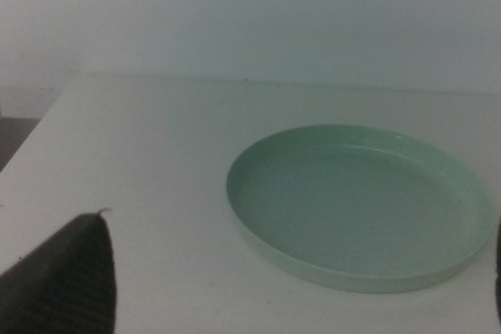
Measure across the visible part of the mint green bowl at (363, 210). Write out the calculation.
Actual size ≈ 18.9 cm
Opposite edges: (233, 208), (493, 208)
Size in pixels = 493 − 233 = 260 px
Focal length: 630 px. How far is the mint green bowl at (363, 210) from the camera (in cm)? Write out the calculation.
Depth = focal length × actual size ÷ size in pixels = 630 × 18.9 ÷ 260 = 45.8 cm
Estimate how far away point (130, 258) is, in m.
0.41
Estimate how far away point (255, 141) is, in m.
0.55
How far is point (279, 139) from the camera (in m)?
0.52
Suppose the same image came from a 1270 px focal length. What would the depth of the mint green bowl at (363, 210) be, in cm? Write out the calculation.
Depth = focal length × actual size ÷ size in pixels = 1270 × 18.9 ÷ 260 = 92.3 cm
